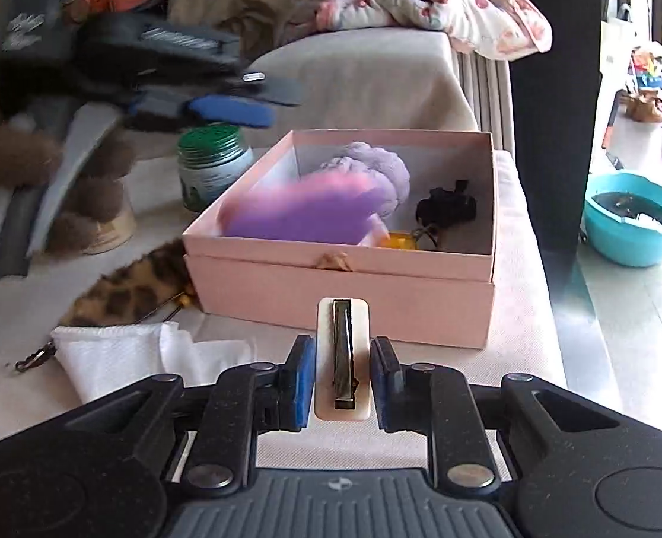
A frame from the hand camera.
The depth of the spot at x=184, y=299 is 32.3 centimetres.
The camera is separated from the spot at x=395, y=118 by 47.9 centimetres.
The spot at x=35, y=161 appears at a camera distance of 17.6 centimetres.
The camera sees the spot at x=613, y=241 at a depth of 104.8 centimetres.
